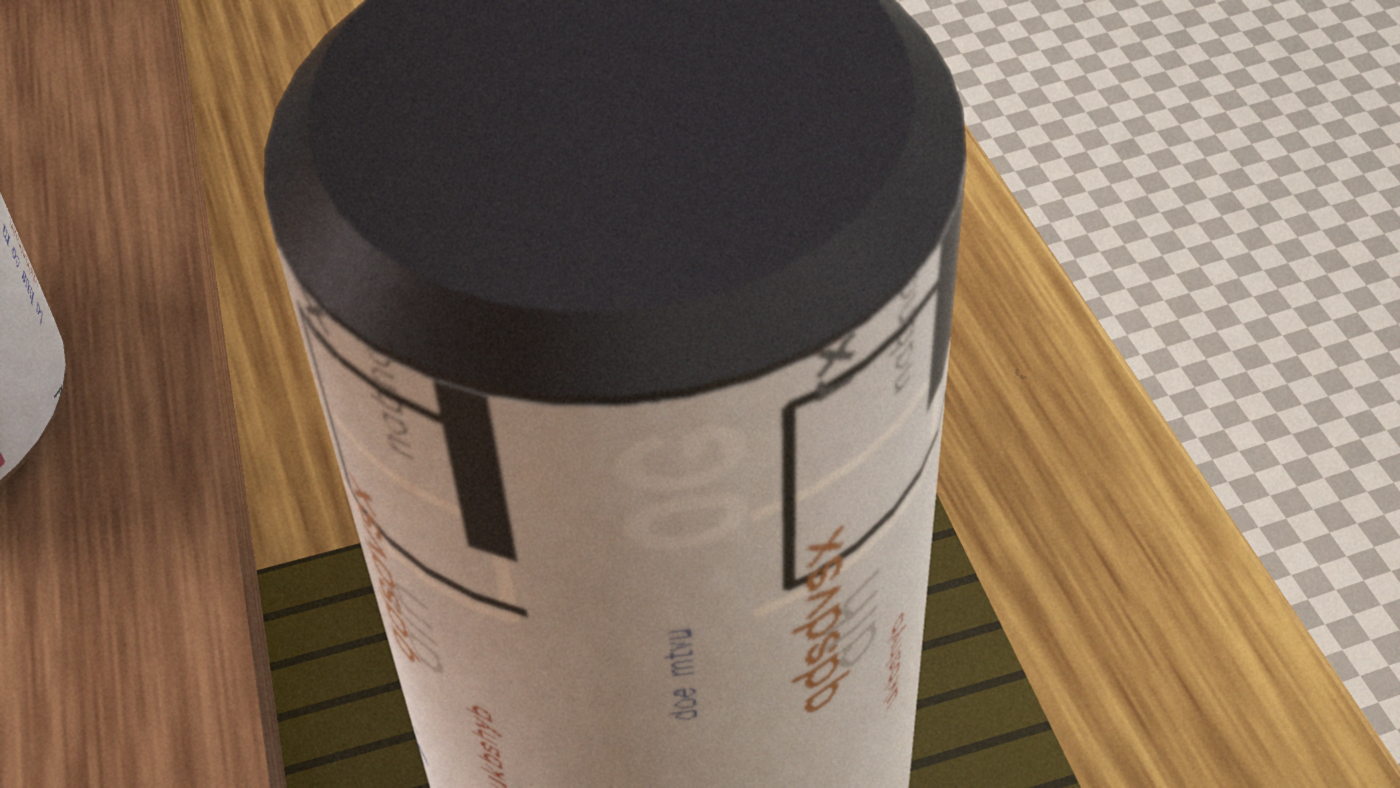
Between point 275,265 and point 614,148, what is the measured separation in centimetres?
19.3

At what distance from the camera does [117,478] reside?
0.899ft

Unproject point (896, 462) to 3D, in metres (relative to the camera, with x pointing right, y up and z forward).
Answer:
(0.015, -0.005, 0.153)

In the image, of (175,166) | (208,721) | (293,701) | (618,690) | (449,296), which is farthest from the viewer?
(175,166)

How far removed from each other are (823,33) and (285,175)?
0.042 meters

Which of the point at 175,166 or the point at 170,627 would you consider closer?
the point at 170,627

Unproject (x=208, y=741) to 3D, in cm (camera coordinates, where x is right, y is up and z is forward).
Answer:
(-6.2, -4.4, 24.6)

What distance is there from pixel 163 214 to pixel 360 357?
7.19 inches

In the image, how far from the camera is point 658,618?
151 millimetres

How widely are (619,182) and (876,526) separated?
37 mm

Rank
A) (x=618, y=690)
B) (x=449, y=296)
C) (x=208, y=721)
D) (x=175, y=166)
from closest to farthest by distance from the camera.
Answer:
(x=449, y=296), (x=618, y=690), (x=208, y=721), (x=175, y=166)

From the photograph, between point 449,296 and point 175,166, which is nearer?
point 449,296

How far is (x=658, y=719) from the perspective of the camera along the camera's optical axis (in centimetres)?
16.3

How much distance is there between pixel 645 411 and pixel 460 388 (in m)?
0.013

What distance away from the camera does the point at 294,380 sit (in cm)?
30.7

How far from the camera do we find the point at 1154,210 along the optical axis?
1351 mm

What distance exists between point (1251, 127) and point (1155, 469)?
1177mm

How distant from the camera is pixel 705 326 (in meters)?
0.131

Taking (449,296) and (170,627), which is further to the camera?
(170,627)

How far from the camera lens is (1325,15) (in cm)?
147.8

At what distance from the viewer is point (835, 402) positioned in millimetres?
140

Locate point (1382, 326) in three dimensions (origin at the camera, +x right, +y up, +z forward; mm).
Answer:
(444, 44, 1275)

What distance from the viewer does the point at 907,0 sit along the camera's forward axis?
1.508 meters
